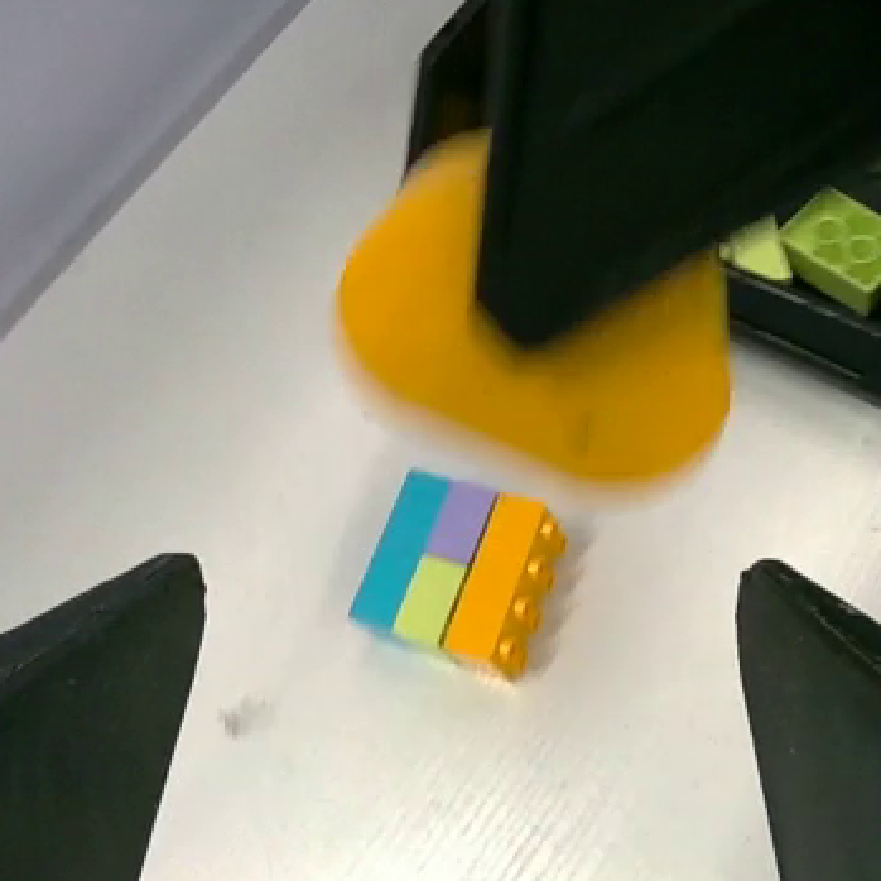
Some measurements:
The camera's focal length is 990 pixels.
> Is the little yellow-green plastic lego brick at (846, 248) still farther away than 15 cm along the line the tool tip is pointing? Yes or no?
yes
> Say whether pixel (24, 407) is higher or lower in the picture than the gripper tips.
In the picture, pixel (24, 407) appears higher than the gripper tips.
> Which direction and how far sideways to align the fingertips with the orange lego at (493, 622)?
0.4 cm right, more or less.
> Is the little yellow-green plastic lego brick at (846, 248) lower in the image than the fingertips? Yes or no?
No.
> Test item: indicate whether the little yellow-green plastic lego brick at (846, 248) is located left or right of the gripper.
Right!
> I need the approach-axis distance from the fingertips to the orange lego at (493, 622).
That'd be 10.1 cm.
